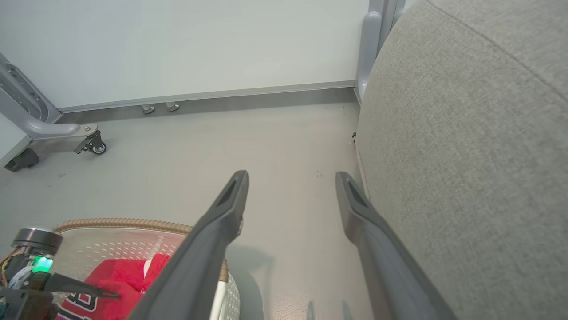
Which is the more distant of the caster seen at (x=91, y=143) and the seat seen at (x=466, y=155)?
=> The caster sits farther back.
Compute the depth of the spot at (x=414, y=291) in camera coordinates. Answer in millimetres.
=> The depth is 56 mm.
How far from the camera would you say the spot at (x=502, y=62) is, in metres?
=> Approximately 0.120 m.
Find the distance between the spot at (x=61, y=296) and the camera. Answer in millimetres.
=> The depth is 264 mm.
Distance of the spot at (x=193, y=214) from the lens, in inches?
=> Looks like 17.2 in.
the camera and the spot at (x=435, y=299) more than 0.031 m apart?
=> Yes
